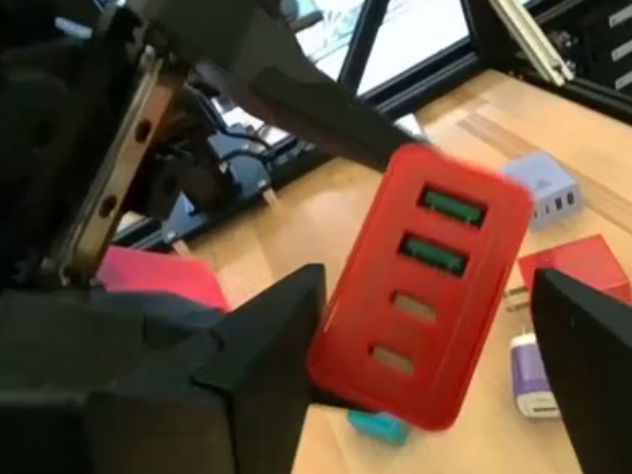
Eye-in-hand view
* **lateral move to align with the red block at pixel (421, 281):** 0.3 cm left
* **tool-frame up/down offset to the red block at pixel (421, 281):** 1.1 cm up
